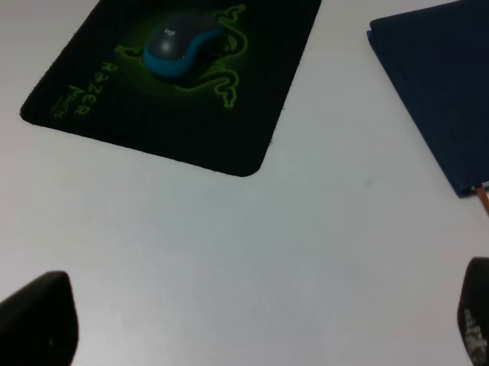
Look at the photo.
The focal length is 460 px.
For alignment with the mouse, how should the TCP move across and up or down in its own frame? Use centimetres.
Left by 7.1 cm; up by 2.7 cm.
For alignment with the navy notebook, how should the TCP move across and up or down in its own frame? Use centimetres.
Right by 17.9 cm; up by 1.9 cm.
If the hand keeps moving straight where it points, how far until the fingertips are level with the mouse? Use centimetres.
36.7 cm.
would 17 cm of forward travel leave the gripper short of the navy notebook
Yes.
